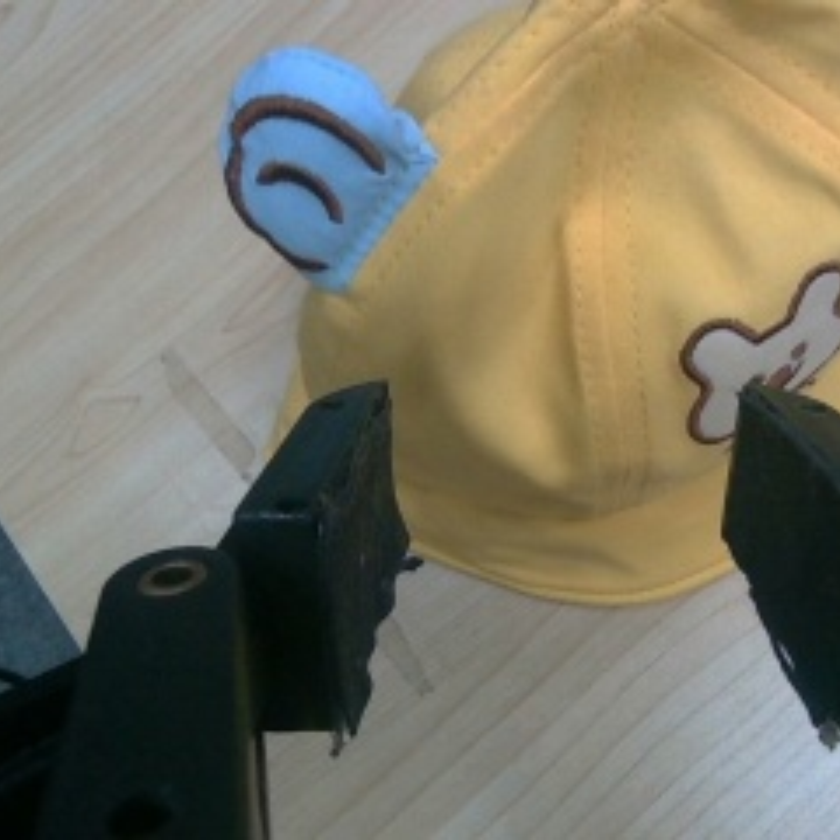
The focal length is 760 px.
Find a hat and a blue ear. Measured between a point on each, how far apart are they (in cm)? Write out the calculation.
Hat: pixel (635, 222), depth: about 15.4 cm
Blue ear: pixel (327, 152), depth: about 13.6 cm
Offset in the image plane: about 5.9 cm
Depth offset = 15.4 - 13.6 = 1.8 cm
Straight-line distance = sqrt(offset in the image plane^2 + depth offset^2) = sqrt(5.9^2 + 1.8^2) = 6.2 cm
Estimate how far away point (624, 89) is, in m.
0.145
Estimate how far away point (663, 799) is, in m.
0.218
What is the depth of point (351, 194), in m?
0.143
